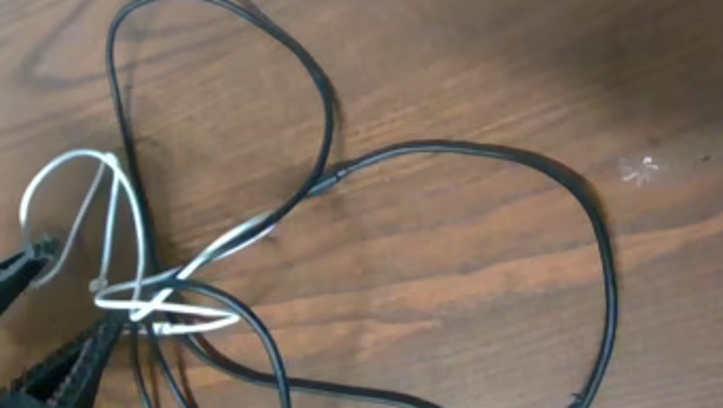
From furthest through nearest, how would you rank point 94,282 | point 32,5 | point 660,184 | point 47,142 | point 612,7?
point 32,5
point 47,142
point 94,282
point 612,7
point 660,184

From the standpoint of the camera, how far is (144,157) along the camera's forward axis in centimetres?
42.0

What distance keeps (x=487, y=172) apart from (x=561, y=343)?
0.09 metres

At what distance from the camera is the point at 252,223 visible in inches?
14.94

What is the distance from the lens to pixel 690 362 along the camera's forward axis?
29.3cm

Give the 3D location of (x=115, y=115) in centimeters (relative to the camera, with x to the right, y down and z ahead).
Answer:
(-16.0, -5.7, 43.6)

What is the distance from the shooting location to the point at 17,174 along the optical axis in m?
0.46

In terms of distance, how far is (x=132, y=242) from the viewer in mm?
410

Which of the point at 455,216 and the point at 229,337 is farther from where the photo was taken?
the point at 229,337

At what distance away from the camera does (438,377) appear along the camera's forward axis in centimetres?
32.7

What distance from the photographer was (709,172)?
1.009 feet

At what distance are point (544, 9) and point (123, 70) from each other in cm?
25.9

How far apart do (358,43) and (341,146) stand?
5.8cm

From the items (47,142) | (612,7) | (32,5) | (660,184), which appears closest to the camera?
(660,184)

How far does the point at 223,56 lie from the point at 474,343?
22.5cm

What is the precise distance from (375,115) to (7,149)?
27.5 cm

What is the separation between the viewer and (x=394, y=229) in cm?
35.2

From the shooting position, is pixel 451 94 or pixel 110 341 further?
pixel 451 94

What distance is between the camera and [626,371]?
0.986ft

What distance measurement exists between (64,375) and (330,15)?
9.50 inches

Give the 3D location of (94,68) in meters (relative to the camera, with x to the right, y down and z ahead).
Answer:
(-0.179, -0.091, 0.451)

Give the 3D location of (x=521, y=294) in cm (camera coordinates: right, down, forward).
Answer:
(7.2, 4.2, 32.3)

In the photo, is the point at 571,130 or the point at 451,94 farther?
the point at 451,94
